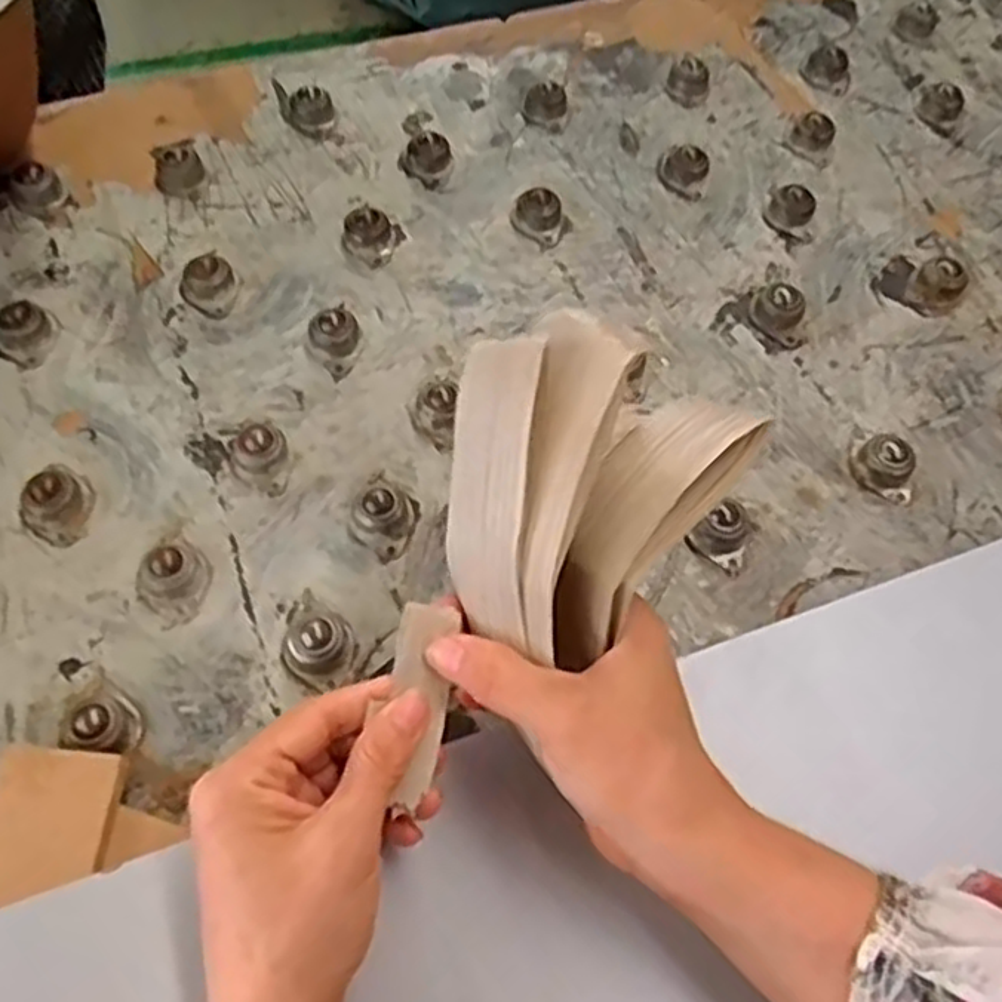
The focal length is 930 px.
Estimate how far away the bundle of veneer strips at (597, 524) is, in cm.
32.9
